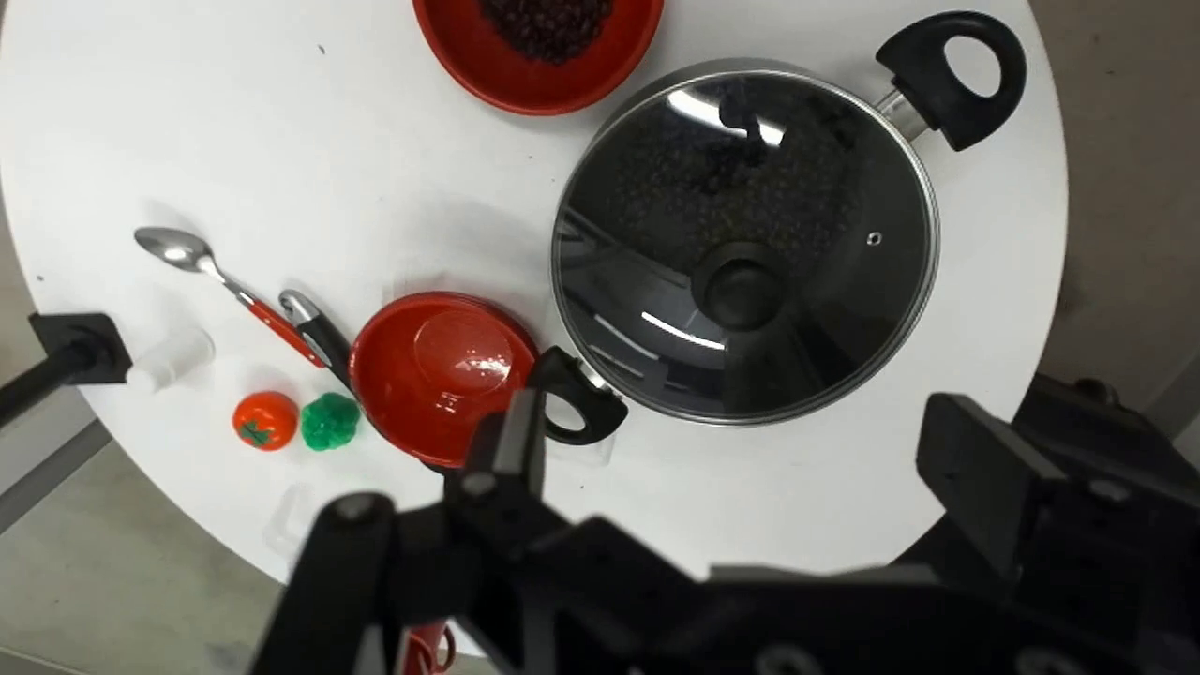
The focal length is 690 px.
- check: width of the lid near column 806, row 337 < 100 millimetres?
- no
